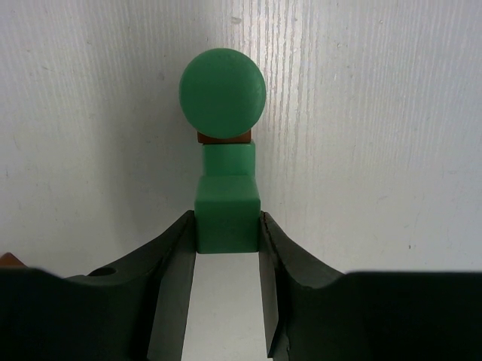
Can you tell whether the green rectangular block at (x=228, y=203) is broader than 0.47 inches?
A. Yes
B. No
=> A.
How far is the green rectangular block at (x=228, y=203) from where the picture was taken?
=> 5 inches
